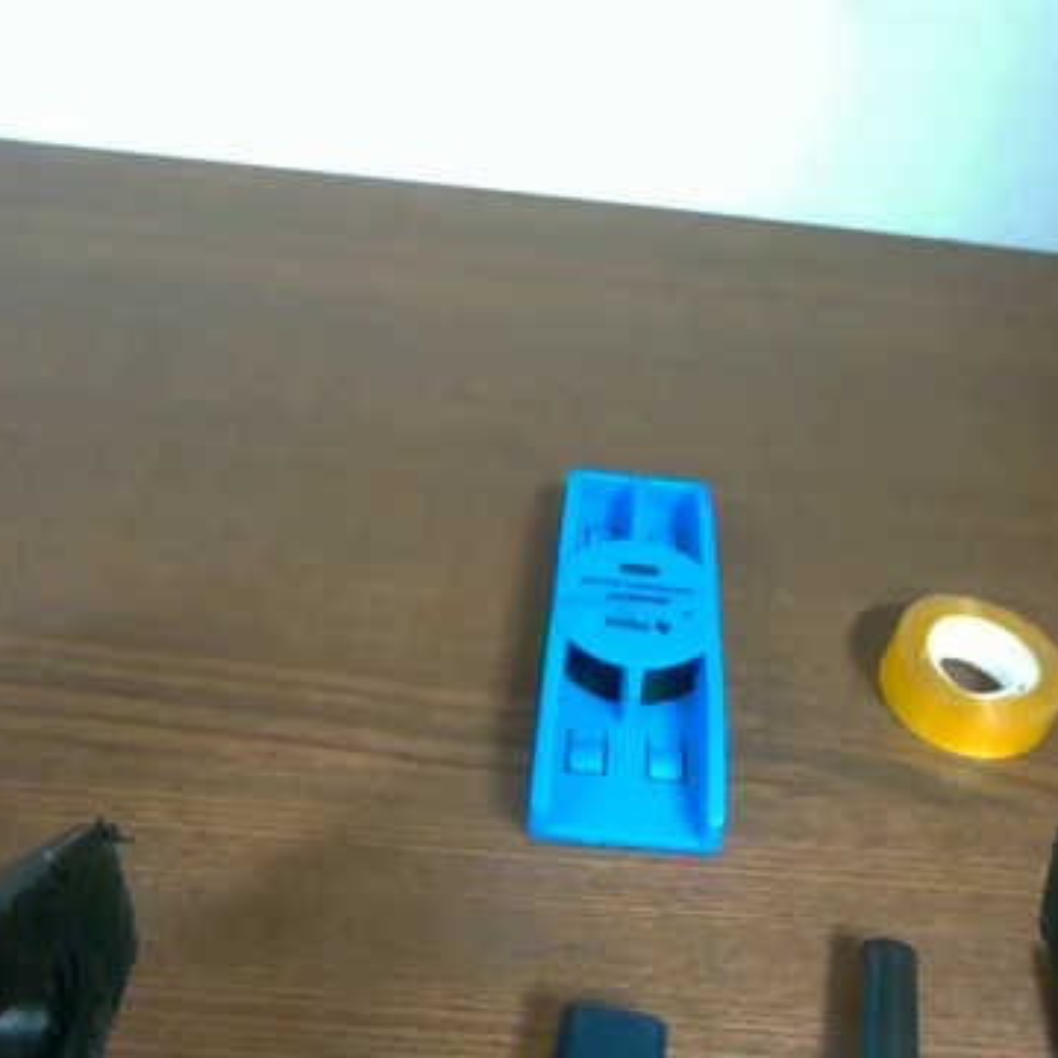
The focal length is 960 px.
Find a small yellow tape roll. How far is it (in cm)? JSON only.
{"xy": [994, 721], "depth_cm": 28.9}
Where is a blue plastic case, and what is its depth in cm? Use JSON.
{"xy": [636, 736], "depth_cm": 27.9}
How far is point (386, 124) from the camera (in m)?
0.570
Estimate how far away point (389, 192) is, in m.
0.574
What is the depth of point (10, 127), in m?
0.569
